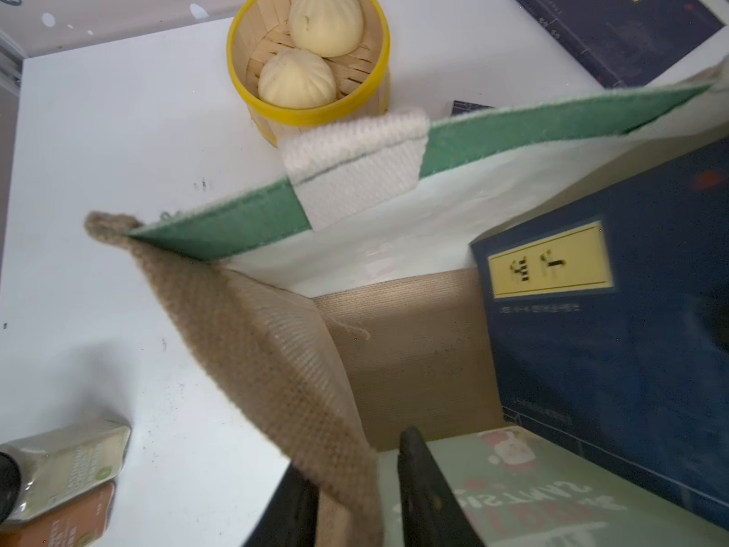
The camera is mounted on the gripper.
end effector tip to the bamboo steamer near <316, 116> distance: 26.8 cm
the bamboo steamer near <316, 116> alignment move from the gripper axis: 3.9 cm left; 7.6 cm up
